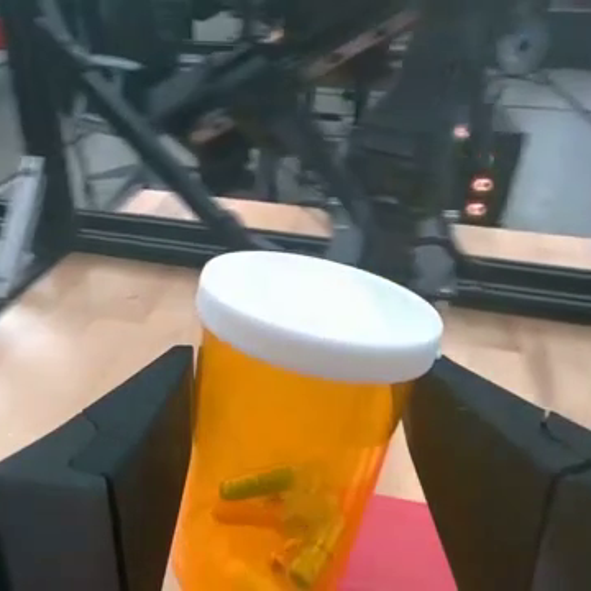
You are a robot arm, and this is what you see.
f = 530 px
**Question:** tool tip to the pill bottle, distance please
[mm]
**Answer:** 22 millimeters away.

